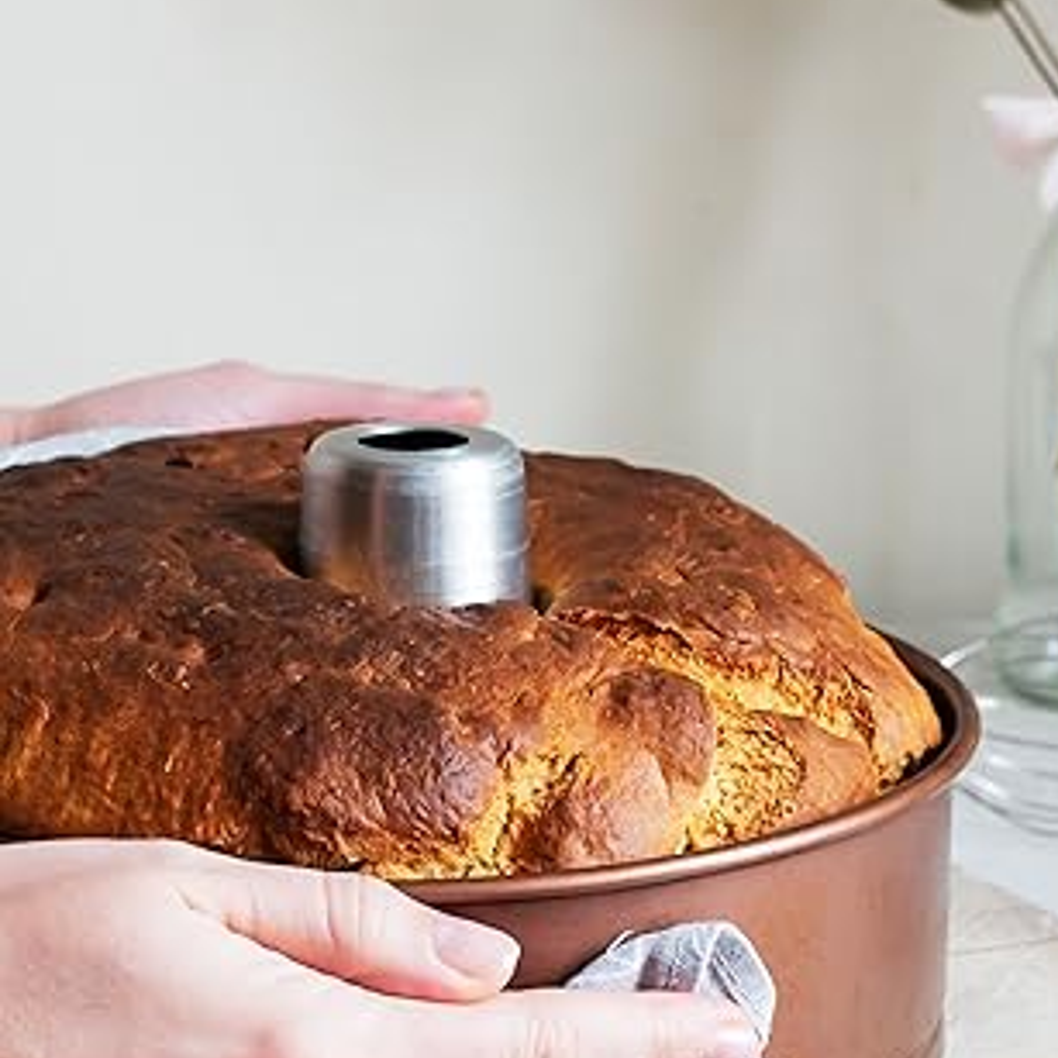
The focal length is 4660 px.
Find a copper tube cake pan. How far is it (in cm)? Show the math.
Pixel: (801, 925)
Opposite edges: (408, 890), (945, 939)
Size in the image = √((945 - 408)² + (939 - 890)²) = 539 px
True size ≈ 12.2 cm
Depth = focal length × true size / size in the image = 4660 × 12.2 / 539 = 105.5 cm
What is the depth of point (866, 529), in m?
1.651
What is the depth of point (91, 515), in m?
1.116
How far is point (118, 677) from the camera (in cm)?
103.1
